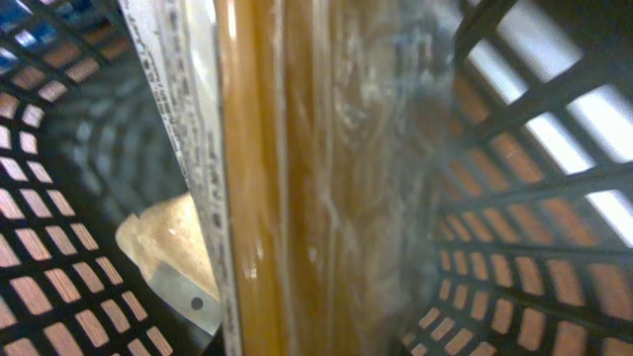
Input: Which is farther away in this picture, the spot at pixel (x=71, y=311) or the spot at pixel (x=74, y=122)?
A: the spot at pixel (x=71, y=311) B: the spot at pixel (x=74, y=122)
Output: B
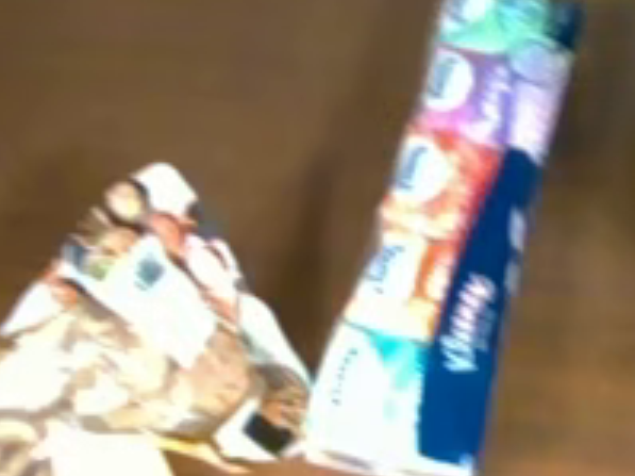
Input: Which is farther away in this picture, the spot at pixel (x=250, y=65) or the spot at pixel (x=282, y=410)?
A: the spot at pixel (x=250, y=65) B: the spot at pixel (x=282, y=410)
Output: A
